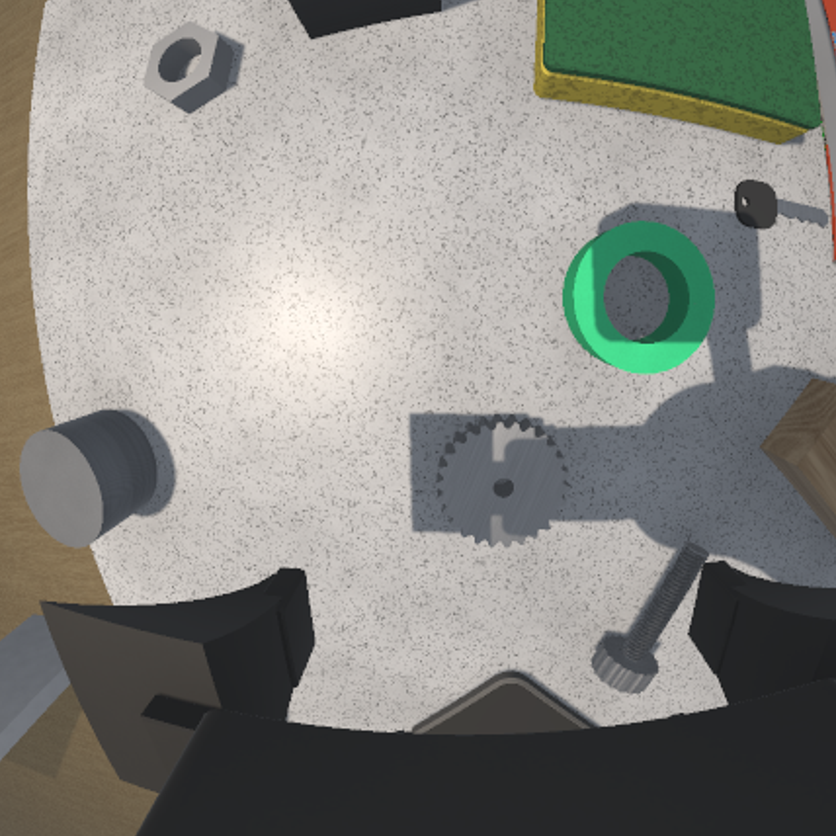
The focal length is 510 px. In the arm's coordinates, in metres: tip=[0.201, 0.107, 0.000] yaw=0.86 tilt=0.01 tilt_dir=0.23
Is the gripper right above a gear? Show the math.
Gear: at (493, 461)
Going straight down, the gripper lands at: (488, 486)
Offset right in the image ≈ 0.001 m
Offset up in the image ≈ 0.010 m
Image right, in the arm's axes = (cos(yaw), sin(yaw)) = (cos(0.86), sin(0.86)) = (0.652, 0.758)
Image up, in the arm's axes = (-sin(yaw), cos(yaw)) = (-0.758, 0.652)
Move = offset right × image right + offset up × image up = 0.001 × (0.652, 0.758) + 0.010 × (-0.758, 0.652) = (-0.007, 0.007) m
Goal = tip + move = (0.201, 0.107) + (-0.007, 0.007) = (0.194, 0.114) m
Length of the move = √((-0.007)² + 0.007²) = 0.010 m
Lined up (within 0.02 m)? 0.010 < 0.02, so yes
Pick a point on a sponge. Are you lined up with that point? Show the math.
Sponge: at (672, 32)
Going straight down, the gripper lands at: (488, 486)
Offset right in the image ≈ 0.062 m
Offset up in the image ≈ 0.164 m
Image right, in the arm's axes = (cos(yaw), sin(yaw)) = (cos(0.86), sin(0.86)) = (0.652, 0.758)
Image up, in the arm's axes = (-sin(yaw), cos(yaw)) = (-0.758, 0.652)
Move = offset right × image right + offset up × image up = 0.062 × (0.652, 0.758) + 0.164 × (-0.758, 0.652) = (-0.084, 0.154) m
Goal = tip + move = (0.201, 0.107) + (-0.084, 0.154) = (0.117, 0.261) m
Length of the move = √((-0.084)² + 0.154²) = 0.175 m
Lined up (within 0.02 m)? 0.175 ≥ 0.02, so no
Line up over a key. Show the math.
Key: at (768, 208)
Going straight down, the gripper lands at: (488, 486)
Offset right in the image ≈ 0.115 m
Offset up in the image ≈ 0.109 m
Image right, in the arm's axes = (cos(yaw), sin(yaw)) = (cos(0.86), sin(0.86)) = (0.652, 0.758)
Image up, in the arm's axes = (-sin(yaw), cos(yaw)) = (-0.758, 0.652)
Move = offset right × image right + offset up × image up = 0.115 × (0.652, 0.758) + 0.109 × (-0.758, 0.652) = (-0.008, 0.158) m
Goal = tip + move = (0.201, 0.107) + (-0.008, 0.158) = (0.193, 0.265) m
Length of the move = √((-0.008)² + 0.158²) = 0.158 m
Lined up already (within 0.02 m)? 0.158 ≥ 0.02, so no
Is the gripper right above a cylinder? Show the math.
Cylinder: at (86, 475)
Going straight down, the gripper lands at: (488, 486)
Offset right in the image ≈ -0.147 m
Offset up in the image ≈ 0.005 m
Image right, in the arm's axes = (cos(yaw), sin(yaw)) = (cos(0.86), sin(0.86)) = (0.652, 0.758)
Image up, in the arm's axes = (-sin(yaw), cos(yaw)) = (-0.758, 0.652)
Move = offset right × image right + offset up × image up = -0.147 × (0.652, 0.758) + 0.005 × (-0.758, 0.652) = (-0.100, -0.108) m
Goal = tip + move = (0.201, 0.107) + (-0.100, -0.108) = (0.101, -0.001) m
Length of the move = √((-0.100)² + (-0.108)²) = 0.147 m
Lined up (within 0.02 m)? 0.147 ≥ 0.02, so no
